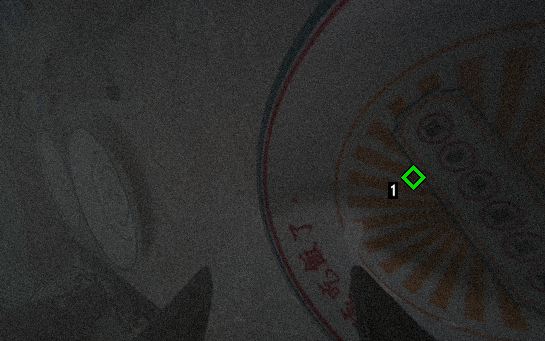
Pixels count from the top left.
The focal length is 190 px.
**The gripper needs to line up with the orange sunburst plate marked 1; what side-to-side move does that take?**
right: 6.8 centimetres

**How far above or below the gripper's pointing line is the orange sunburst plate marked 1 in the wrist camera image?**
up: 4.1 centimetres

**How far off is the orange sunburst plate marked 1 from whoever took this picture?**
roughly 9.6 centimetres

